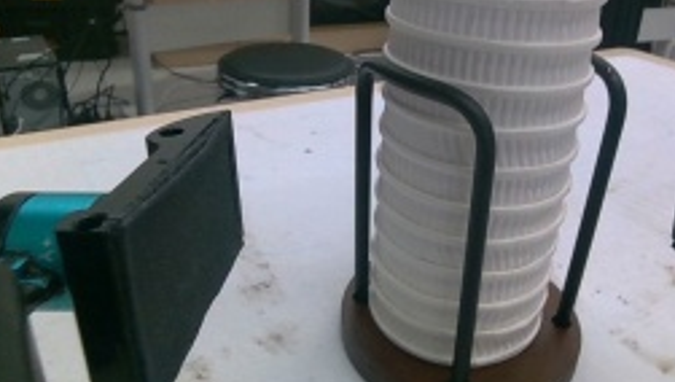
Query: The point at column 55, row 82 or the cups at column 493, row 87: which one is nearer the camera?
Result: cups at column 493, row 87
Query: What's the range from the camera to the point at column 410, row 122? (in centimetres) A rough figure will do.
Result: 20
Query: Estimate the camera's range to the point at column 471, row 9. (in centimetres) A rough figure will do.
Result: 17
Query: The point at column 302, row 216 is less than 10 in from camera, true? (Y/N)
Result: N.
